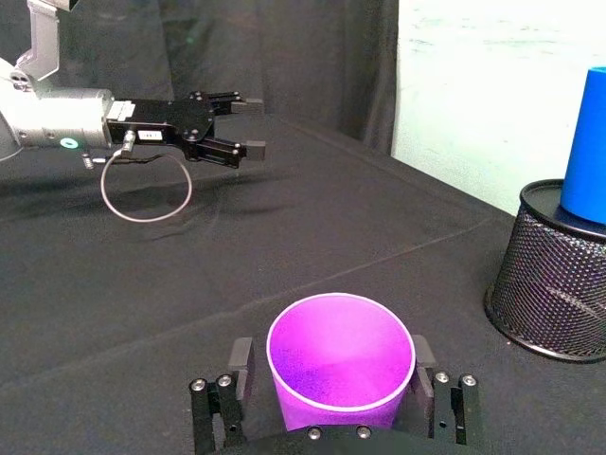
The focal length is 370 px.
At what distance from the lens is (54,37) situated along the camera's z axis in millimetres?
287

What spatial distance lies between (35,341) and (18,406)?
55 mm

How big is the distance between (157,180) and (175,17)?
14.89 inches

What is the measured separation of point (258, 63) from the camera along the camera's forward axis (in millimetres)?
796

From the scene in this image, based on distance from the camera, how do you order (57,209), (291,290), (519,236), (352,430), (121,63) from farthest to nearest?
1. (121,63)
2. (57,209)
3. (291,290)
4. (519,236)
5. (352,430)

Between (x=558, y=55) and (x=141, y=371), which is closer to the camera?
(x=141, y=371)

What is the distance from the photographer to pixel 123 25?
659 millimetres

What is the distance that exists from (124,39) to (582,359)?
0.789 meters

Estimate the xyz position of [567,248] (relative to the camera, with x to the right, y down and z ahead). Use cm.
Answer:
(15.6, 1.2, 21.7)

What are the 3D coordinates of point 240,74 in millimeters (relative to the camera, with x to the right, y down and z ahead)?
(-131, -329, 795)

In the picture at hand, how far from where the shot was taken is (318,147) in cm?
64.6

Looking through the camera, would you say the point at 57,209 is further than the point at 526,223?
Yes

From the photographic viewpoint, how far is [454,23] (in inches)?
29.64

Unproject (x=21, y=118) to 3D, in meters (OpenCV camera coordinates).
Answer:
(-0.251, -0.098, 0.330)

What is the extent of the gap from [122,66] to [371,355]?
72.8 cm

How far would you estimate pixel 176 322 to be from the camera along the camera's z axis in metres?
0.283

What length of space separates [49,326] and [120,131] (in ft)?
0.597

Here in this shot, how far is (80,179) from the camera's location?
0.521m

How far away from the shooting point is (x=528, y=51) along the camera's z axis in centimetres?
62.9

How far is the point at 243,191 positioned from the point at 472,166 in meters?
0.538

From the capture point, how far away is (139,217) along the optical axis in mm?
424

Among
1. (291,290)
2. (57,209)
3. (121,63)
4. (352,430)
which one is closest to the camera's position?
(352,430)
